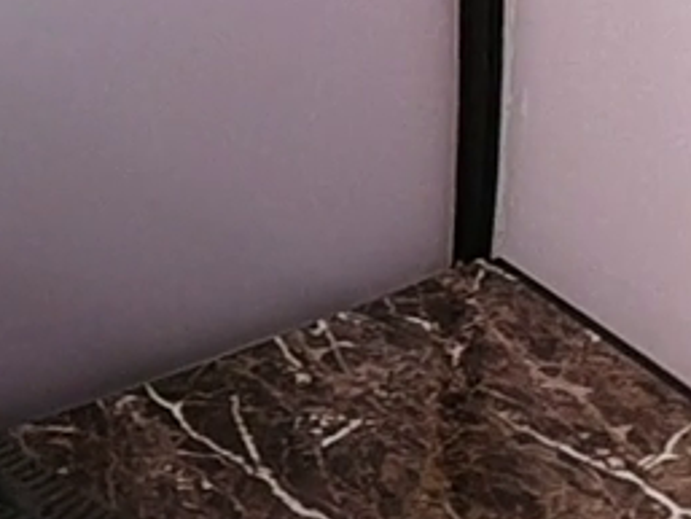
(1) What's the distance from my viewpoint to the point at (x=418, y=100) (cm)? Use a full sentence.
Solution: Seen from the camera, the point at (x=418, y=100) lies at a depth of 83 centimetres.
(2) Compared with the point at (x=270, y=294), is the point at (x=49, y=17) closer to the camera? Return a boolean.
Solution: True
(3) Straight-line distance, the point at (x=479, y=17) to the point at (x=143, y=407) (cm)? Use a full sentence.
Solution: The point at (x=479, y=17) and the point at (x=143, y=407) are 44 centimetres apart.
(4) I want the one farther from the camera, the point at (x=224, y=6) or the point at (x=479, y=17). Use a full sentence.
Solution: Of the point at (x=224, y=6) and the point at (x=479, y=17), the one with the larger depth is the point at (x=479, y=17).
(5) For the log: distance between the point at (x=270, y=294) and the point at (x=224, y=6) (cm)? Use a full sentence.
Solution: The 3D distance between the point at (x=270, y=294) and the point at (x=224, y=6) comes to 26 centimetres.
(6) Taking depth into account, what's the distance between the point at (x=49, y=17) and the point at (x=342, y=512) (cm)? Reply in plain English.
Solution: Straight-line distance, the point at (x=49, y=17) to the point at (x=342, y=512): 39 centimetres.
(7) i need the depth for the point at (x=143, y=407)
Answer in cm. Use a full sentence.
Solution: The distance from the camera to the point at (x=143, y=407) comes out to 69 centimetres.
